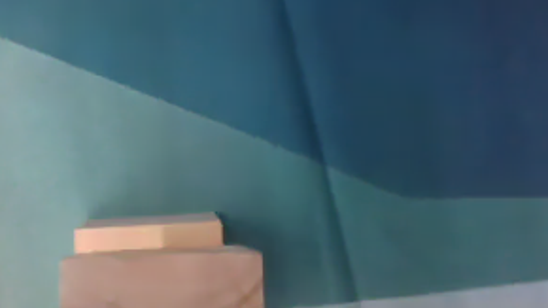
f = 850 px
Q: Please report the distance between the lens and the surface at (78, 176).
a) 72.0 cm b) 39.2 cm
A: b
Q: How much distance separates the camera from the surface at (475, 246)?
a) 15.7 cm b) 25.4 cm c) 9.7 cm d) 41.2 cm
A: d
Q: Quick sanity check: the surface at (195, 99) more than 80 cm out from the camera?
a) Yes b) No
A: b
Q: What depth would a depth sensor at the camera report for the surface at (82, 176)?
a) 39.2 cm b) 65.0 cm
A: a
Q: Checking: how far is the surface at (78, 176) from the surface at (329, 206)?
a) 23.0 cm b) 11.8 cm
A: b
